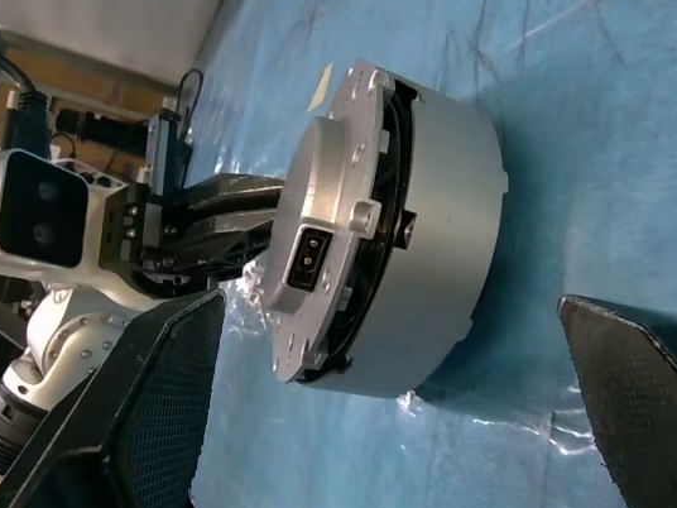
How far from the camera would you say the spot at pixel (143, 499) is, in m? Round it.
0.06 m
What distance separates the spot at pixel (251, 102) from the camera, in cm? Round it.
49 cm
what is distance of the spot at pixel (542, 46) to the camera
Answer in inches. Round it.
5 in
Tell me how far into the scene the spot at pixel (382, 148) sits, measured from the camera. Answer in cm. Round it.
11 cm
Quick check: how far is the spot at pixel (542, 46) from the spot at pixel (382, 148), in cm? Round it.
7 cm
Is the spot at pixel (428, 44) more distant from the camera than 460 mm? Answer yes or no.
no
